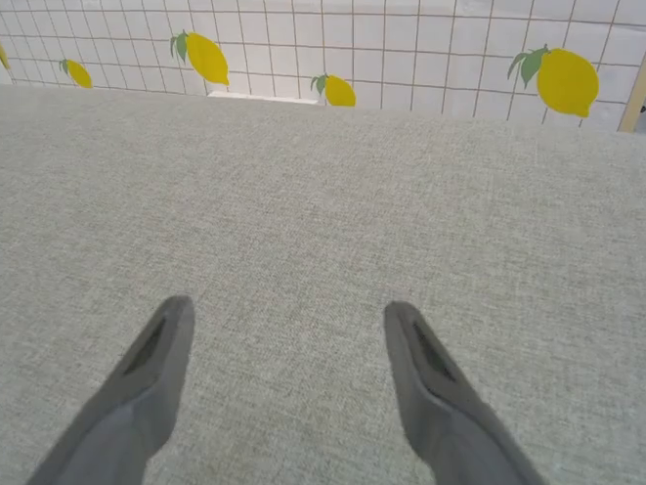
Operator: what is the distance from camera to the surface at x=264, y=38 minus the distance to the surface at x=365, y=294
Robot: 65.1 cm
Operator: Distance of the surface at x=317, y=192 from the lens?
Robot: 22.2 cm
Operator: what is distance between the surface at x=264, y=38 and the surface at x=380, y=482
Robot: 81.5 cm
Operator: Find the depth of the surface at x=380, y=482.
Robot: 11.8 cm
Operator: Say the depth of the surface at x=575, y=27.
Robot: 66.6 cm
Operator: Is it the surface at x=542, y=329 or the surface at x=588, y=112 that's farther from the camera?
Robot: The surface at x=588, y=112
